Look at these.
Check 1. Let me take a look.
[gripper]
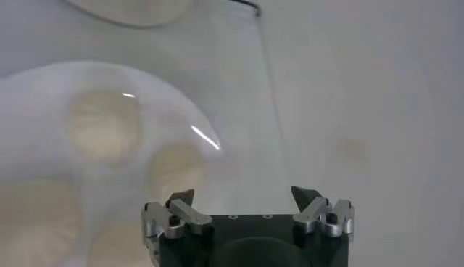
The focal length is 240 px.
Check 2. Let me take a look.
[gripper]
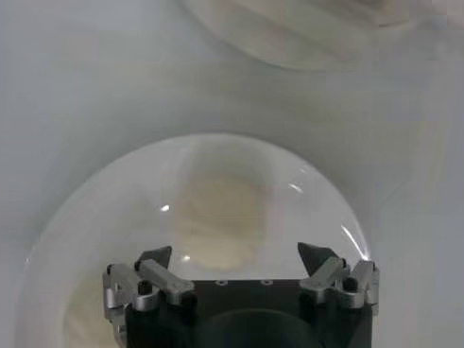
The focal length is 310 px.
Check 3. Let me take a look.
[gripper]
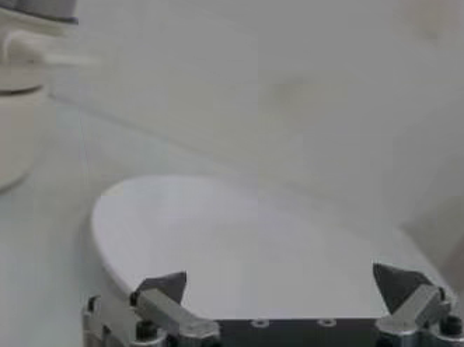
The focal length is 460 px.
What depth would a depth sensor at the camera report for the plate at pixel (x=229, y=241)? 449 mm
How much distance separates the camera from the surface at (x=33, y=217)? 377 mm
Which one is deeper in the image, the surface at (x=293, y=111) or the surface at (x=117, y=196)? The surface at (x=293, y=111)
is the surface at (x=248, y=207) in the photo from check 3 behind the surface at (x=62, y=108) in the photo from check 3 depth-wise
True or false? False
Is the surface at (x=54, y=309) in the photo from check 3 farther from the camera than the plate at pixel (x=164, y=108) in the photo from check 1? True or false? False
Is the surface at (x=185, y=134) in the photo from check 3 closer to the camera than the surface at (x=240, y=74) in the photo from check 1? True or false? False
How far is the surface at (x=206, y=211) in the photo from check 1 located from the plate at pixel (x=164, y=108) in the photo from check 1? 158 mm
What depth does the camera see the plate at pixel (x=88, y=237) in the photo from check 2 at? 241 mm
